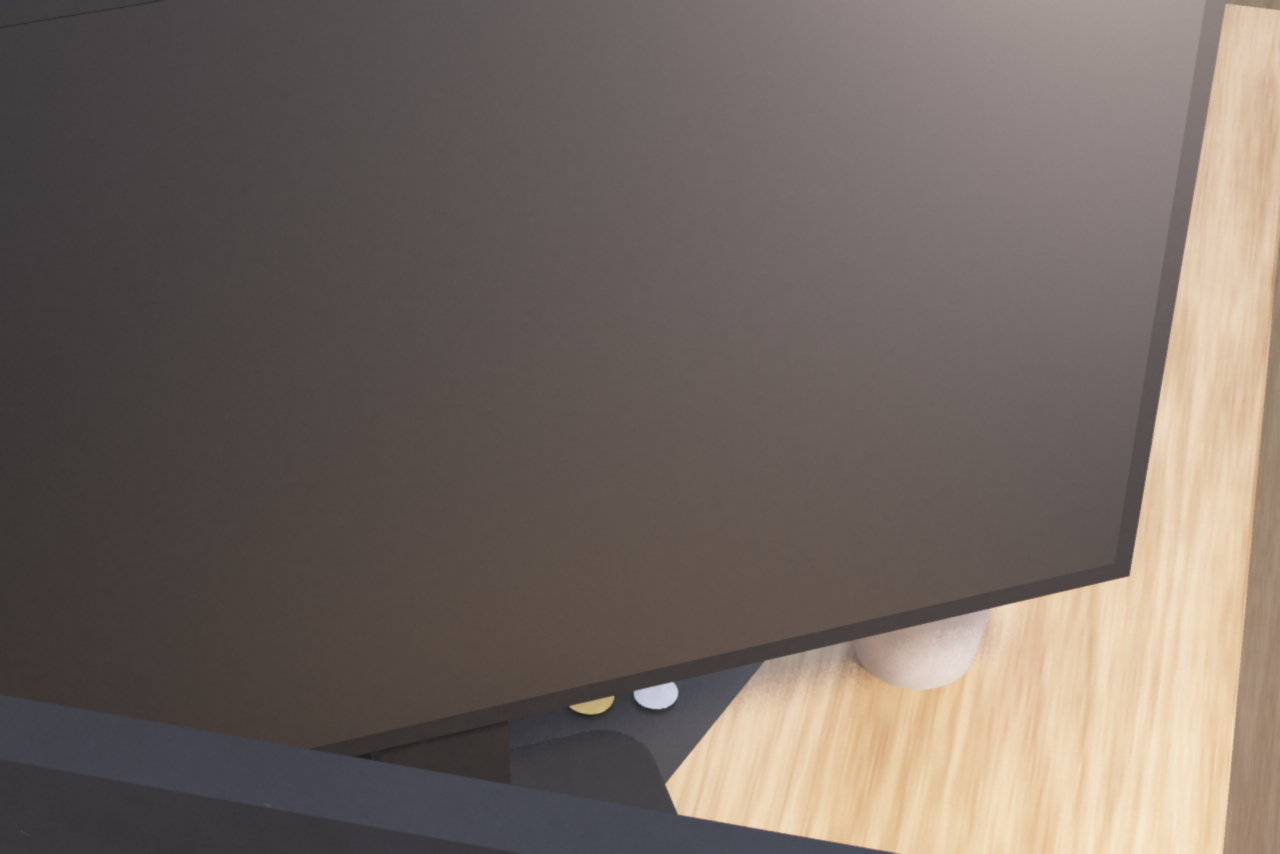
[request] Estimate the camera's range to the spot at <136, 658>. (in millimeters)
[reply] Somewhere near 1064 millimetres.
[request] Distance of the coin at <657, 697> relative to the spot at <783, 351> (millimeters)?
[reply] Somewhere around 316 millimetres.
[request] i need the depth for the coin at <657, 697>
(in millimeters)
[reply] Roughly 1333 millimetres.
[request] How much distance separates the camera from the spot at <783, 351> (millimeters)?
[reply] Its depth is about 1064 millimetres.
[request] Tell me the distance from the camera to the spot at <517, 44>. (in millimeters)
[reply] Looks like 935 millimetres.
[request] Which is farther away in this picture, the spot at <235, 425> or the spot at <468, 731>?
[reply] The spot at <468, 731> is deeper.
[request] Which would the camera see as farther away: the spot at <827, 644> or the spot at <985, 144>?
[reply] The spot at <827, 644> is further away.
